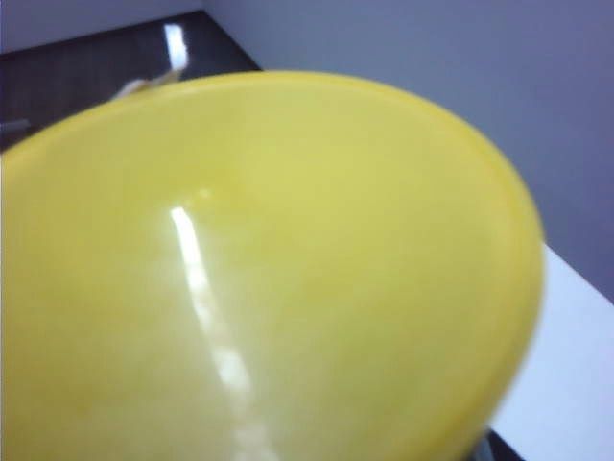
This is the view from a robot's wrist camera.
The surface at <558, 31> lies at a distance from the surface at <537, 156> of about 20 cm.
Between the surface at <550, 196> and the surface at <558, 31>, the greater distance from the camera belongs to the surface at <550, 196>.
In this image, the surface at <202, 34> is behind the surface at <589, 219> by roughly 220 cm.
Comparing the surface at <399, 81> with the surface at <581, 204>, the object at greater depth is the surface at <399, 81>.
